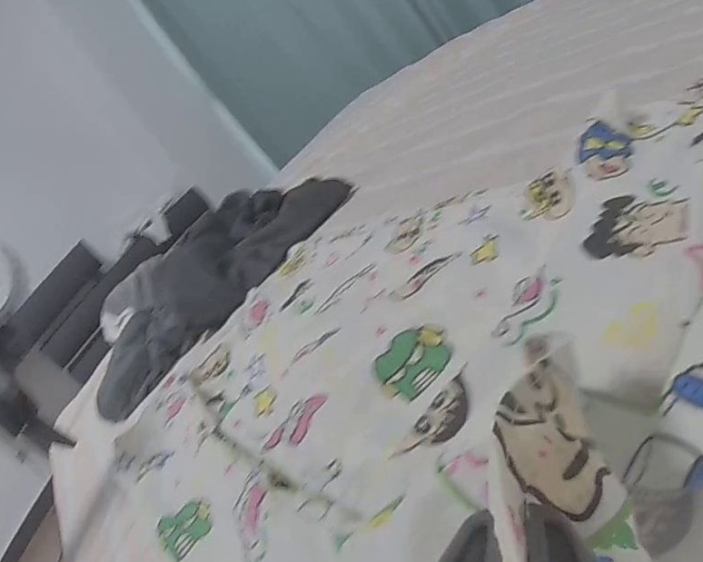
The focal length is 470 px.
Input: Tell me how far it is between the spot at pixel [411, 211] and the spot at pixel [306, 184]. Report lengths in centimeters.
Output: approx 29.4 centimeters
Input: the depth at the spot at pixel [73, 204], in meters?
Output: I'd say 2.458 meters.
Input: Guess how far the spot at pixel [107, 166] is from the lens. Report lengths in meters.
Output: That's 2.524 meters.
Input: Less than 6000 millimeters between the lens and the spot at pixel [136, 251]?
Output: yes
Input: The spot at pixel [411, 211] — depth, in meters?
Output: That's 0.423 meters.
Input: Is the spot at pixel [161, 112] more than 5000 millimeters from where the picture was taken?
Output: no
